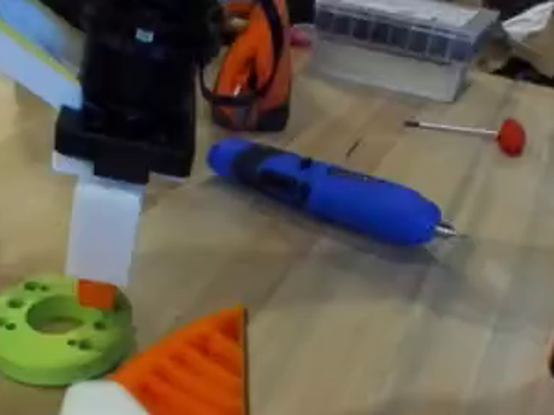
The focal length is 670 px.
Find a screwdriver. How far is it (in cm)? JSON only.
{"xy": [370, 205], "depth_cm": 52.0}
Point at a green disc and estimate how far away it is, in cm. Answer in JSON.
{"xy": [58, 343], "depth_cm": 38.8}
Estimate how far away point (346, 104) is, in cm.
77.9
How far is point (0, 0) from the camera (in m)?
0.326
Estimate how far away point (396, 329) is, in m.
0.456
